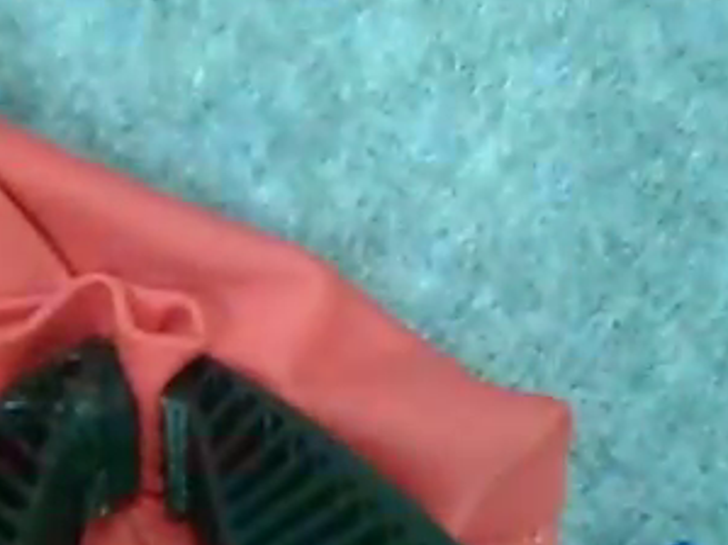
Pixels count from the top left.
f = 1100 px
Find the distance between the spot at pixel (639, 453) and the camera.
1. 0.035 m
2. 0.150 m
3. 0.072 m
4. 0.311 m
2. 0.150 m
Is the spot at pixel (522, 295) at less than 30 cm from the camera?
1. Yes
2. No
1. Yes
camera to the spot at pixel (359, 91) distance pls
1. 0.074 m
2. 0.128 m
2. 0.128 m
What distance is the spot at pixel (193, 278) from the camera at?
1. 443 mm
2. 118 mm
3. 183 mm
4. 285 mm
2. 118 mm
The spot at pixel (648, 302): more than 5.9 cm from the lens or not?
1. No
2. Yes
2. Yes
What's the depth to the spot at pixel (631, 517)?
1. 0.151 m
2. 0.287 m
1. 0.151 m
